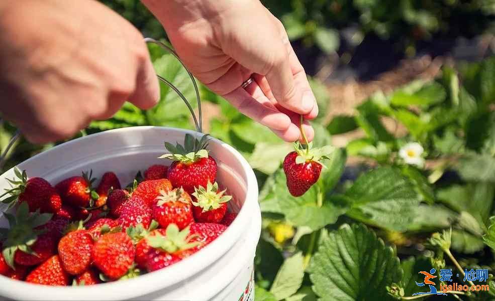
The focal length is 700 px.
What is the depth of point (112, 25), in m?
0.356
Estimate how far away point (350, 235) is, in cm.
51.0
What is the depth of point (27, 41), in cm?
33.6
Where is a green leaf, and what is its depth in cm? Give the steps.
Location: (300, 204)
Edge pixels: (261, 191), (342, 213)
Span in pixels = sqrt((342 - 261)**2 + (213 - 191)**2) = 84 px
Real span ~ 6.5 cm
Depth = focal length * real span / span in pixels = 700 * 6.5 / 84 = 54.2 cm
